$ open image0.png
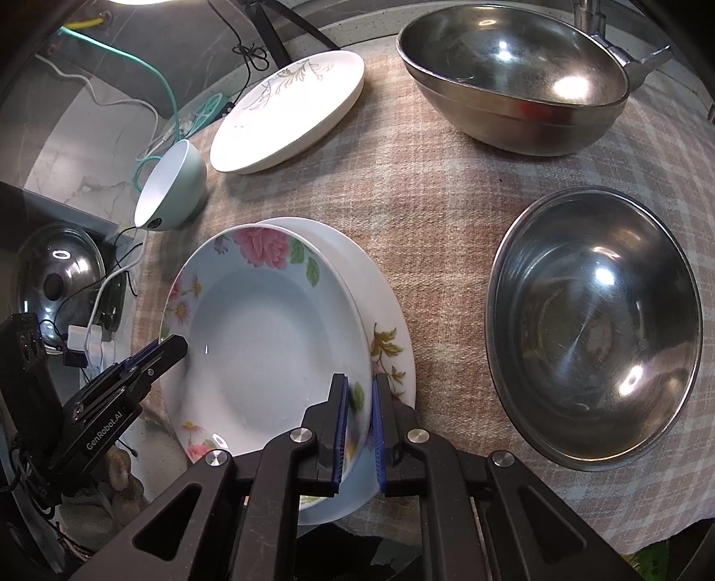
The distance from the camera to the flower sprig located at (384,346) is 13.1 cm.
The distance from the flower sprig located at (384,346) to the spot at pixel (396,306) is 2.0 cm.
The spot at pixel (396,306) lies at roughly 13.2 cm from the camera.
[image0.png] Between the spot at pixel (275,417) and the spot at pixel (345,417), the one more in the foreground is the spot at pixel (345,417).
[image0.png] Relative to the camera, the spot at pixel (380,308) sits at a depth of 13.4 cm.
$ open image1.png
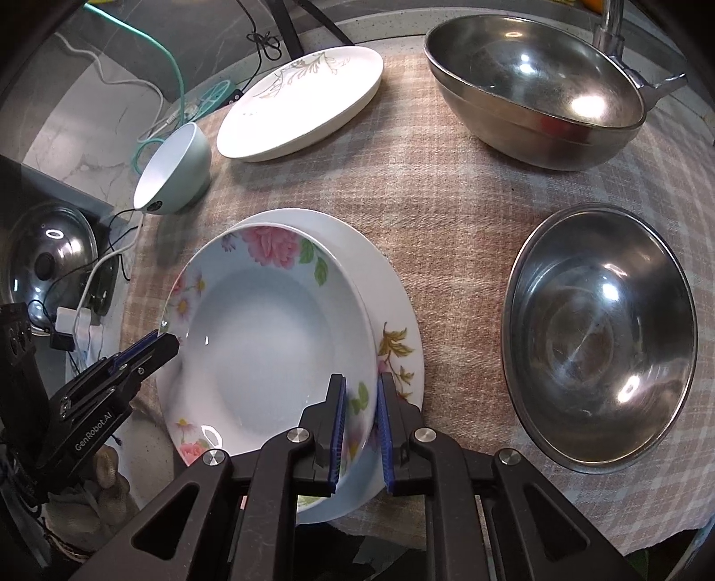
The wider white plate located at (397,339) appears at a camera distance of 13.0 cm.
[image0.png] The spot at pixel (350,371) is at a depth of 12.9 cm.
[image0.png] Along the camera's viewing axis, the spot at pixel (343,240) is 14.5 cm out.
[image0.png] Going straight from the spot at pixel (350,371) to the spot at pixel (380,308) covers 3.4 cm.
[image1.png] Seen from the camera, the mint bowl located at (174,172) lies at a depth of 18.8 cm.
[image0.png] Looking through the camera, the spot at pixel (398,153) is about 17.2 cm away.
